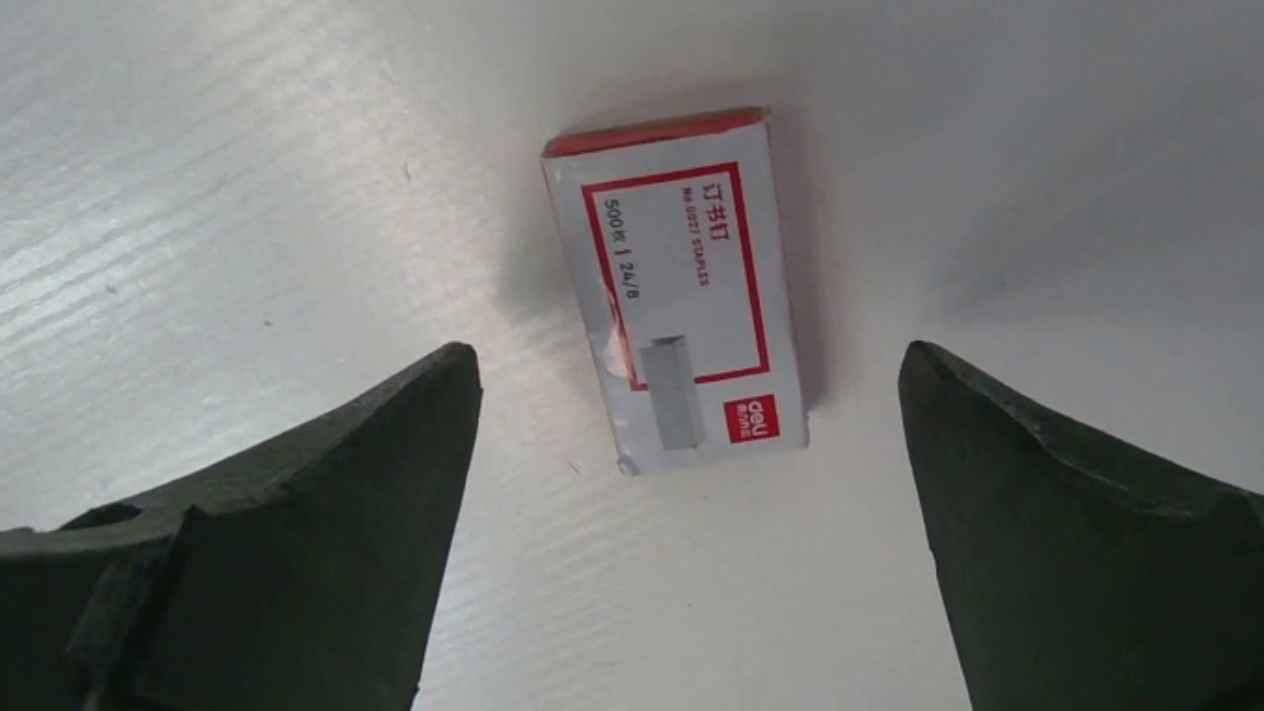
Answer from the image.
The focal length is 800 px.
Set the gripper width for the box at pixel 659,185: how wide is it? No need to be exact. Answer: It's about 4 centimeters across.
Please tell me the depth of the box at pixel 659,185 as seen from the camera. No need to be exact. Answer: 14 centimeters, roughly.
